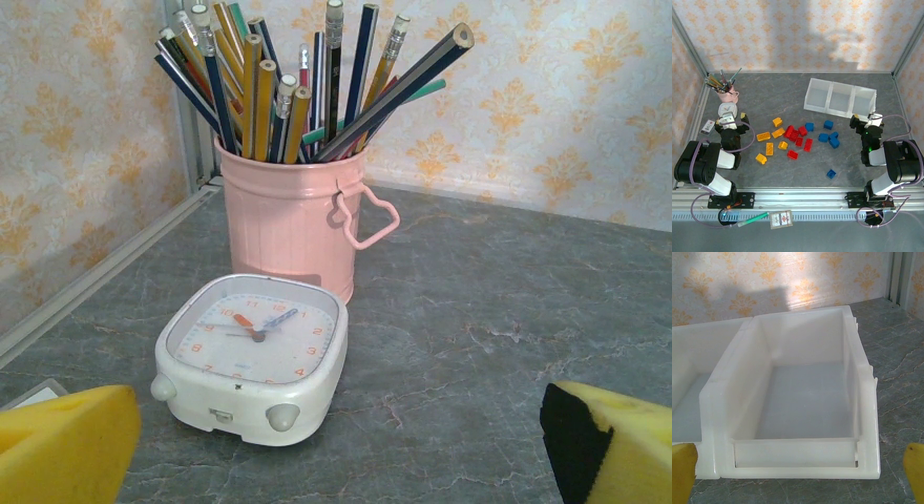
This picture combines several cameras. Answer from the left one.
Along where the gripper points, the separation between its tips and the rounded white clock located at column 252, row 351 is 10 cm.
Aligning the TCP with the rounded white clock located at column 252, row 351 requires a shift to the left.
